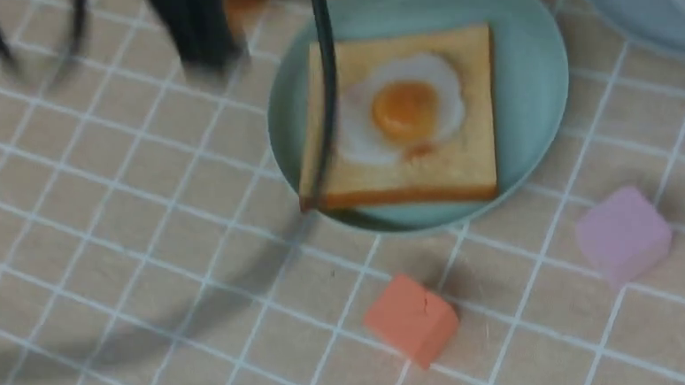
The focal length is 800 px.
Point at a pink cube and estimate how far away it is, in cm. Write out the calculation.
Pixel: (623, 233)
Edge pixels: (598, 205), (649, 268)
Size in pixels = sqrt((649 - 598)**2 + (268 - 205)**2) = 81 px
Actual size ~ 4.3 cm
Depth = focal length * actual size / size in pixels = 800 * 4.3 / 81 = 42.5 cm
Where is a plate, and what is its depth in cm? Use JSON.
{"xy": [411, 3], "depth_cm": 52.3}
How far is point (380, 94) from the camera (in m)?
0.474
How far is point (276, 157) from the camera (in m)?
0.493
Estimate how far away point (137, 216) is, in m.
0.534
